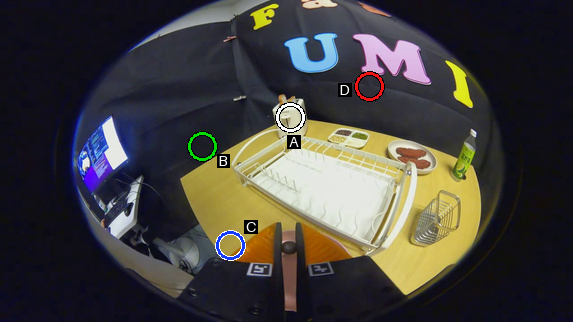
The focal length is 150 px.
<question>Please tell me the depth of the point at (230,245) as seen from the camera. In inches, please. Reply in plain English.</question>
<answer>Roughly 10.2 inches from the viewpoint.</answer>
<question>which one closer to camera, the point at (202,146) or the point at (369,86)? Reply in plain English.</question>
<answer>The point at (369,86) is closer.</answer>
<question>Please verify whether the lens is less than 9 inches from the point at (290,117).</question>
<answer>No</answer>
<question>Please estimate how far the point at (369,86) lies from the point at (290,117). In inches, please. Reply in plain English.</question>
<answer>About 18.0 inches.</answer>
